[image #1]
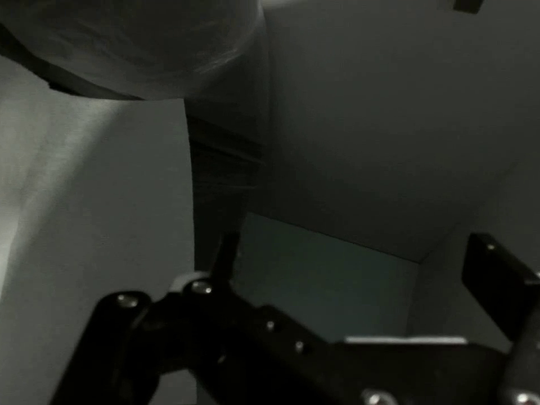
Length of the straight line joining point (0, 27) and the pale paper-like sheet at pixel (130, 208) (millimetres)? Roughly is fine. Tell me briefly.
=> It's about 151 millimetres.
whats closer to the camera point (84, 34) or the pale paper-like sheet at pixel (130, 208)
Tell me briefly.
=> That's point (84, 34).
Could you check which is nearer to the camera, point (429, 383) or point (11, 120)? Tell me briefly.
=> Point (429, 383), by the look of it.
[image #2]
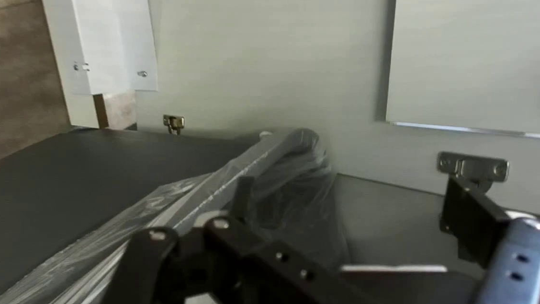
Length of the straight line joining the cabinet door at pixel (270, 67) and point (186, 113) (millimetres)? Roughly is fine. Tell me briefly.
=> ~200 millimetres
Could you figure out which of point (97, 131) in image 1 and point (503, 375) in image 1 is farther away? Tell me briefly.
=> The farther one is point (97, 131) in image 1.
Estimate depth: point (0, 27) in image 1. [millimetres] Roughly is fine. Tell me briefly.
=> I'd say 272 millimetres.
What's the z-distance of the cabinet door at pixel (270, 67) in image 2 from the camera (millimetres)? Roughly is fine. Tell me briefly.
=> Depth: 440 millimetres.
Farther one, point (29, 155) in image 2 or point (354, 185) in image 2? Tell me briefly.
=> Point (29, 155) in image 2 is the more distant one.
